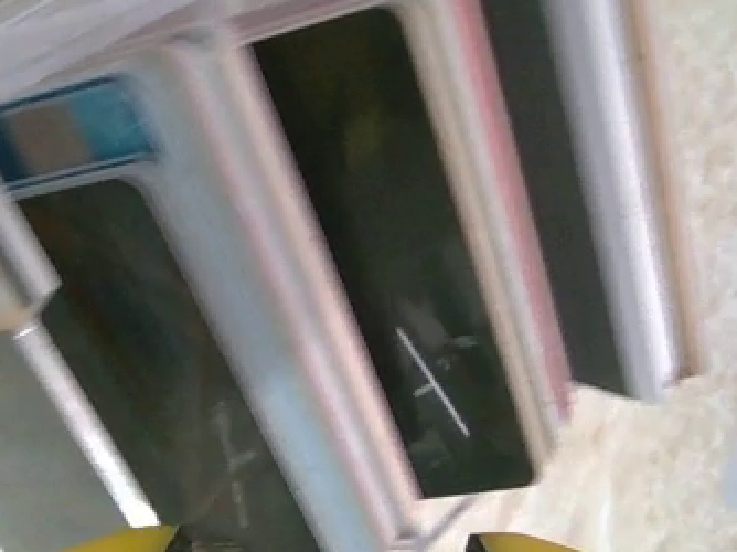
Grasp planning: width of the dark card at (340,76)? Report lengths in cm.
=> 1.8 cm
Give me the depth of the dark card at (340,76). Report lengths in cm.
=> 11.1 cm
